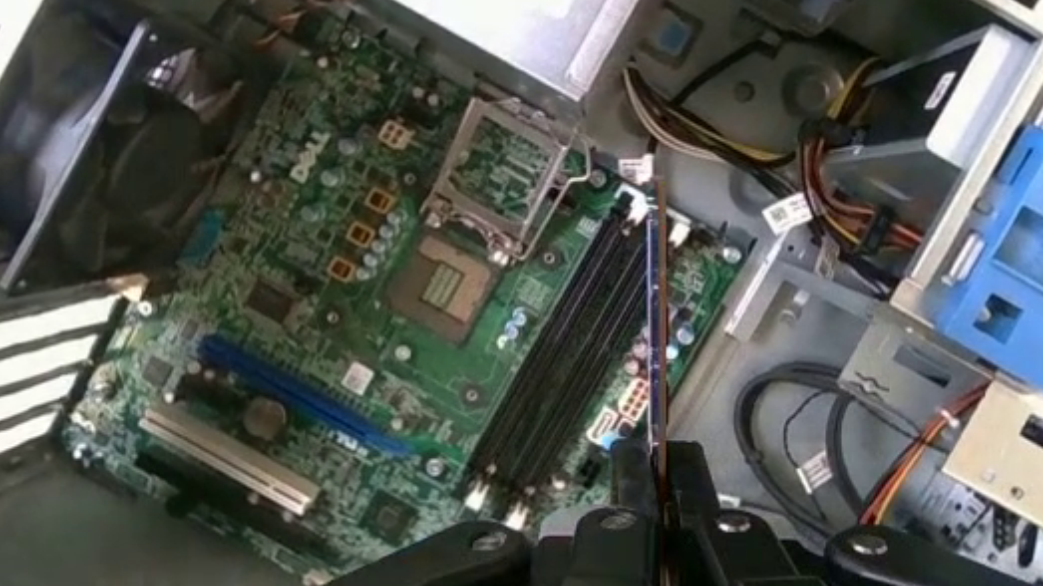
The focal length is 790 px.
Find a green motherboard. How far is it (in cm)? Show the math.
Location: (330, 264)
Edge pixels: (279, 563), (521, 118)
Apparent span = sqrt((521 - 279)^2 + (563 - 118)^2) = 507 px
Physical span: about 24.4 cm
Distance = focal length * physical span / apparent span = 790 * 24.4 / 507 = 38.0 cm
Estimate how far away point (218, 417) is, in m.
0.37
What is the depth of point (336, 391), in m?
0.38
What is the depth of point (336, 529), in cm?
37.7
